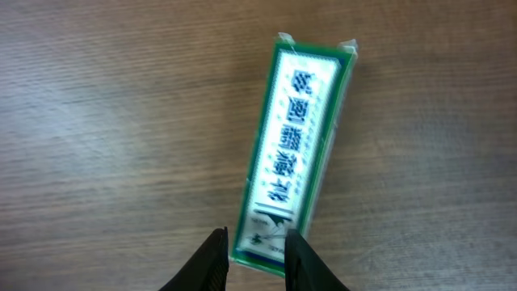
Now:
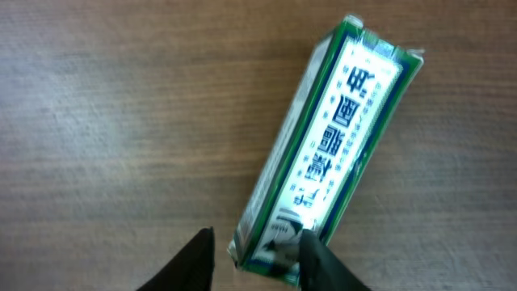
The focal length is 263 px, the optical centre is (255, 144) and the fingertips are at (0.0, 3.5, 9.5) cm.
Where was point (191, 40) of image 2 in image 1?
[185, 66]
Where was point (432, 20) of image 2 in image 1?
[401, 36]
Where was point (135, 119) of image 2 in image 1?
[139, 141]
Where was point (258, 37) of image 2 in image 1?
[245, 59]
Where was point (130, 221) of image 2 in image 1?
[141, 233]
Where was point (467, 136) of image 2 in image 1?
[439, 139]
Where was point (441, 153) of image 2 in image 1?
[416, 155]
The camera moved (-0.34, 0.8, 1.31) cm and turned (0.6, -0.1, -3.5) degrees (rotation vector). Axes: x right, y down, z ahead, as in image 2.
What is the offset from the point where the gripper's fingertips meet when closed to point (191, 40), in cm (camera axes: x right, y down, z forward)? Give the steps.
In image 1: (185, 66)
Lens distortion: small
With the camera's turn undone = (185, 66) rotated by (-0.6, 0.1, 3.5) degrees = (190, 65)
Disparity in y = 65 - 40 = 25 px
Pixels from centre = 65 - 144 = -79 px
Depth = (focal length * move down - pixels from centre * move ahead) / disparity = (263 * 0.8 - (-79) * 1.31) / 25 = (210.4 - (-103.49)) / 25 = 313.89 / 25 = 12.6 cm
Right of the camera = (x - centre x) * depth / focal length = (191 - 255) * 12.6 / 263 = -3.1 cm
Down from the camera = (y - centre y) * depth / focal length = (40 - 144) * 12.6 / 263 = -5.0 cm
Offset = (right, down, depth) - fingertips = (-3.1, -5.0, 12.6) - (0.0, 3.5, 9.5) = (-3.1, -8.5, 3.1) cm
Is that point where the fingertips would close? no
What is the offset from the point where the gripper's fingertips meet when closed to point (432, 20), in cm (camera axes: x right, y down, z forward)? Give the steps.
In image 1: (401, 36)
Lens distortion: small
With the camera's turn undone = (401, 36) rotated by (-0.6, 0.1, 3.5) degrees = (407, 48)
Disparity in y = 48 - 20 = 28 px
Pixels from centre = 48 - 144 = -96 px
Depth = (focal length * move down - pixels from centre * move ahead) / disparity = (263 * 0.8 - (-96) * 1.31) / 28 = (210.4 - (-125.76)) / 28 = 336.16 / 28 = 12.0 cm
Right of the camera: about 8.2 cm
Down from the camera: about -5.8 cm
Offset = (right, down, depth) - fingertips = (8.2, -5.8, 12.0) - (0.0, 3.5, 9.5) = (8.2, -9.3, 2.5) cm
Is that point where the fingertips would close? no
